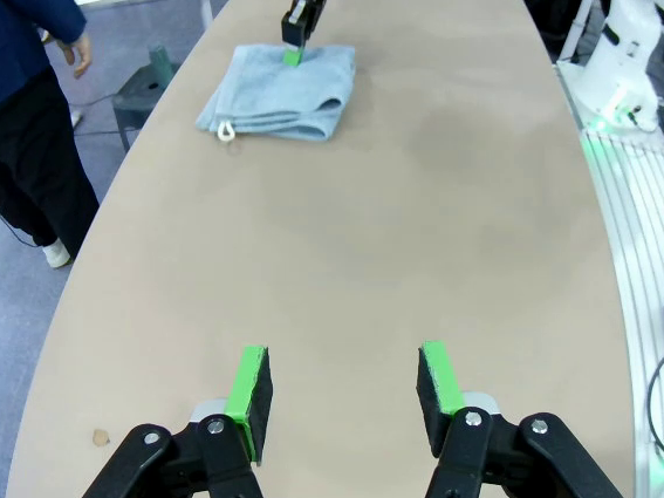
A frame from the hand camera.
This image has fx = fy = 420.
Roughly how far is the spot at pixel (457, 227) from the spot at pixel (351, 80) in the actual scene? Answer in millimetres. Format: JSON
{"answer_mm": 241}
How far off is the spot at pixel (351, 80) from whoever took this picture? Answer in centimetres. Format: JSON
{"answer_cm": 52.3}
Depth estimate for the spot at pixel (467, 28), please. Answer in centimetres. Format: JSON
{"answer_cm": 65.7}
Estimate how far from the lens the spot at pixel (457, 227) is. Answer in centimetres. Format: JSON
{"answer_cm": 43.4}
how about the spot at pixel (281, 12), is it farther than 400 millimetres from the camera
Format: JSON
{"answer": true}
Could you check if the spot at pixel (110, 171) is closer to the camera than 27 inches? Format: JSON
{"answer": false}
